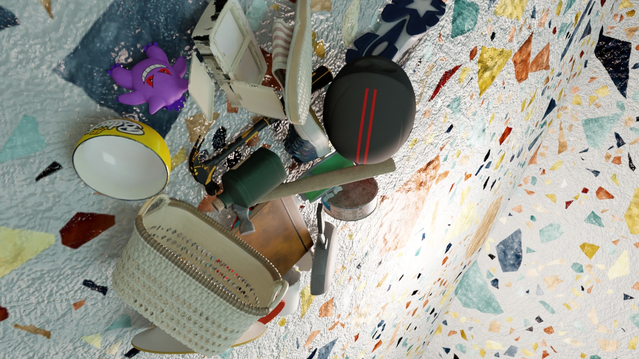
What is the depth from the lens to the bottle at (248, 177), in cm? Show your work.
Edges: (222, 201), (280, 159)
Physical span parallel to the image plane ≈ 12.3 cm
Span in the image = sqrt((280 - 222)^2 + (201 - 159)^2) = 72 px
Focal length ≈ 460 px
Distance from the camera = focal length * physical span / span in the image = 460 * 12.3 / 72 = 78.6 cm
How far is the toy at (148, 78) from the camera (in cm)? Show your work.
Edges: (107, 71), (186, 71)
Physical span parallel to the image plane ≈ 10.1 cm
Span in the image = 186 - 107 = 79 px
Distance from the camera = focal length * physical span / span in the image = 460 * 10.1 / 79 = 58.8 cm
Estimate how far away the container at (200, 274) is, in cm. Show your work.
Edges: (121, 254), (261, 335)
Physical span parallel to the image plane ≈ 24.9 cm
Span in the image = sqrt((261 - 121)^2 + (335 - 254)^2) = 162 px
Distance from the camera = focal length * physical span / span in the image = 460 * 24.9 / 162 = 70.7 cm
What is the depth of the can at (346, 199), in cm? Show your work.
Edges: (322, 203), (378, 188)
Physical span parallel to the image plane ≈ 13.1 cm
Span in the image = sqrt((378 - 322)^2 + (203 - 188)^2) = 58 px
Distance from the camera = focal length * physical span / span in the image = 460 * 13.1 / 58 = 103.9 cm
